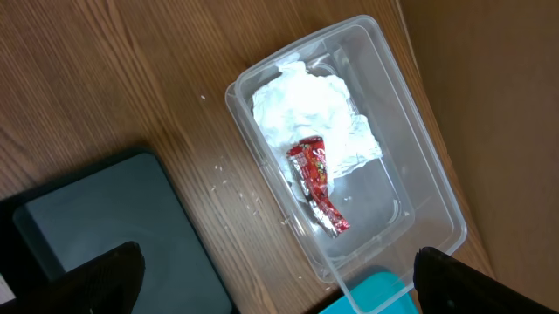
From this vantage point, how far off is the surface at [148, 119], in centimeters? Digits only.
35.3

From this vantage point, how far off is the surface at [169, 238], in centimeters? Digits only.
36.3

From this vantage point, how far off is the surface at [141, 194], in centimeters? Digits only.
35.1

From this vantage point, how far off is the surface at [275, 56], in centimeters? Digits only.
29.6

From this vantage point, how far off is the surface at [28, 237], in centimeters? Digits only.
32.0

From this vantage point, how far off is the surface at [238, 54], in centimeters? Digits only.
38.3

